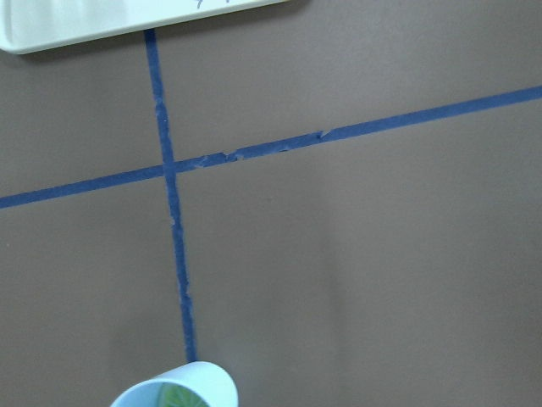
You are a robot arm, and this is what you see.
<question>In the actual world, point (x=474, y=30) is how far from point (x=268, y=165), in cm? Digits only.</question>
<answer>20.3</answer>
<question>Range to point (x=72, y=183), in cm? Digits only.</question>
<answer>34.0</answer>
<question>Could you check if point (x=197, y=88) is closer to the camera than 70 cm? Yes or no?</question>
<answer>Yes.</answer>
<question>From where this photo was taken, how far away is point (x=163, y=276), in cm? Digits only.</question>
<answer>32.1</answer>
